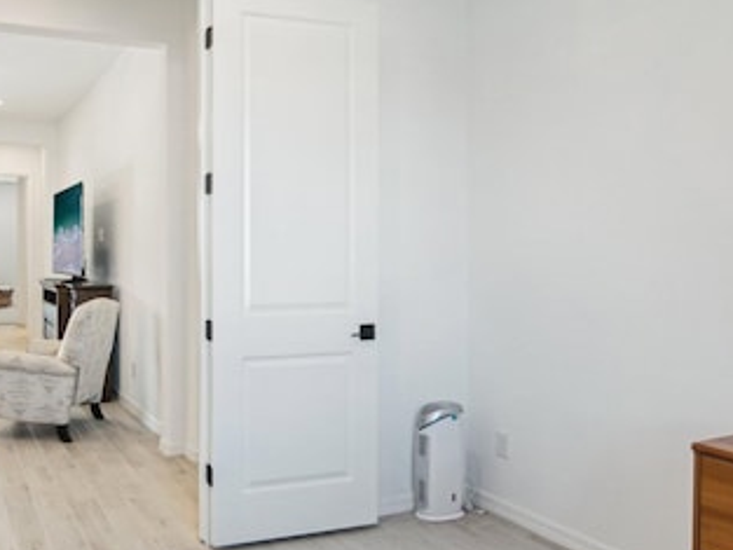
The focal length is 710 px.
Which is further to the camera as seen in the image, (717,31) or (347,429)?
(347,429)

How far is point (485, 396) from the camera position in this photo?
361 centimetres

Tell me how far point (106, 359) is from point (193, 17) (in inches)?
94.4

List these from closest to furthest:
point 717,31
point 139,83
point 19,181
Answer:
point 717,31, point 139,83, point 19,181

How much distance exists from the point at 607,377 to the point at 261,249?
4.83 feet

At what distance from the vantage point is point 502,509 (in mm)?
3503

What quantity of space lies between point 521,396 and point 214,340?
1441 mm

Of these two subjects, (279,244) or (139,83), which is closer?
(279,244)

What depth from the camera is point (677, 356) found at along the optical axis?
2814 mm

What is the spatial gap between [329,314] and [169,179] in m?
1.78

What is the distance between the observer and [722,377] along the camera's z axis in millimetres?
2676

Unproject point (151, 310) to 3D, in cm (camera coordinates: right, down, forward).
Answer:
(-156, 26, 494)

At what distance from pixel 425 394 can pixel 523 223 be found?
0.93 m

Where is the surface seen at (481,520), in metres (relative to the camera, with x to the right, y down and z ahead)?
(0.50, 1.13, 3.45)

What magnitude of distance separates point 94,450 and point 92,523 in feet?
4.06

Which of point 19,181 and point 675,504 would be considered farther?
point 19,181

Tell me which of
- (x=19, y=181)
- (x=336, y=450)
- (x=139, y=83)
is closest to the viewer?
(x=336, y=450)

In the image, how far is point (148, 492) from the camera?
354 centimetres

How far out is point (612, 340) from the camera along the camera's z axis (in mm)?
3041

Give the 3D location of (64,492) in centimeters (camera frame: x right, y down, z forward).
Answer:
(-155, 112, 344)

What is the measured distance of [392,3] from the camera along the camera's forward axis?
3443 mm

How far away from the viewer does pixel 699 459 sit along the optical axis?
2.22 metres

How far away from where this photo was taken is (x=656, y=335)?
288cm
